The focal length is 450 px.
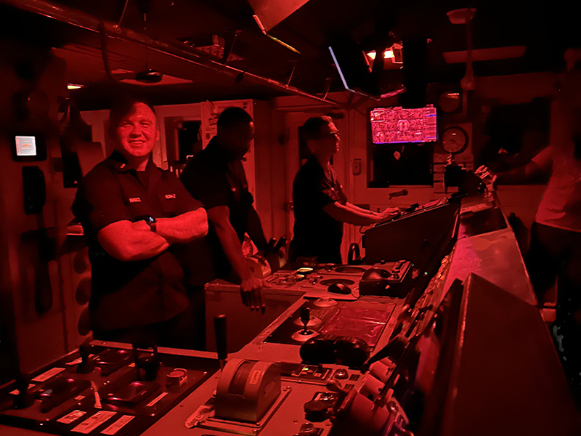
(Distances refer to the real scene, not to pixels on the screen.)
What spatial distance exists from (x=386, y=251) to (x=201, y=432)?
1.67 meters

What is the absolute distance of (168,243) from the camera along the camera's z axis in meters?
2.15

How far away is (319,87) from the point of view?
16.9 ft

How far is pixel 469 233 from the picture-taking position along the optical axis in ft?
4.28

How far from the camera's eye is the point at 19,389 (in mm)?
1174

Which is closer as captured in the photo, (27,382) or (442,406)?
(442,406)

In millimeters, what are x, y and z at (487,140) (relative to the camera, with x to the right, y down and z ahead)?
(2175, -853, 4922)

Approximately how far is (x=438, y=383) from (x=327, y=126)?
9.21 feet

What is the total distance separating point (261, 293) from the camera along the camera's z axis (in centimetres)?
220

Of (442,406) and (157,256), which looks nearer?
(442,406)

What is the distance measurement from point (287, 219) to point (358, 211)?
2850mm

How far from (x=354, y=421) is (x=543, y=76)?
16.6 feet

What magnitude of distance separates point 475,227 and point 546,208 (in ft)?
4.61

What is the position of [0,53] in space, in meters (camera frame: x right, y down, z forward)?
(-1.87, -1.06, 2.88)

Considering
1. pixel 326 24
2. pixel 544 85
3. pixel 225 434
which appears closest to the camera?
pixel 225 434

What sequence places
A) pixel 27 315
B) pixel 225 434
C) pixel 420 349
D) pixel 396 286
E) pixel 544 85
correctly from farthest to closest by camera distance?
pixel 544 85
pixel 27 315
pixel 396 286
pixel 225 434
pixel 420 349

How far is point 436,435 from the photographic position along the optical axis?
1.50 ft

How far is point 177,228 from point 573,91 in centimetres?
200

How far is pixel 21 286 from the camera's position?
304cm

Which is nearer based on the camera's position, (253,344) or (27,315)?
(253,344)

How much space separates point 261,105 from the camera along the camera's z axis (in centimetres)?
562

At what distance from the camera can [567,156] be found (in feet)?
7.48

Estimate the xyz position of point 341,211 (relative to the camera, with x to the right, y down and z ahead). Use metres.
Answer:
(0.35, -0.04, 3.08)
